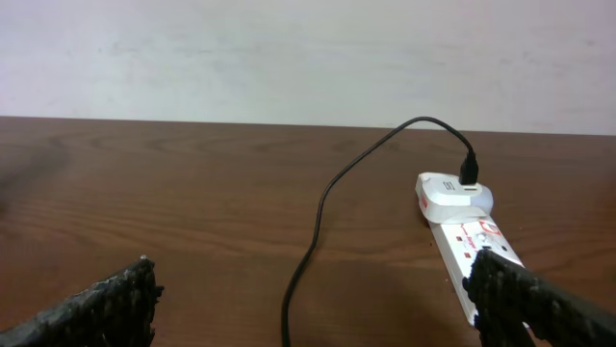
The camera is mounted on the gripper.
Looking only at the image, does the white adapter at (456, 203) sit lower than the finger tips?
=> No
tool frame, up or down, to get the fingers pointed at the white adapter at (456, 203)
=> Down
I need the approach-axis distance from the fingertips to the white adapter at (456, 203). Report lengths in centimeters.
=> 20.4 centimeters
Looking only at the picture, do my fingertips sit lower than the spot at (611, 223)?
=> Yes
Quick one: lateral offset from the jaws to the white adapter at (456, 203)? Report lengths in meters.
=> Right 0.152 meters
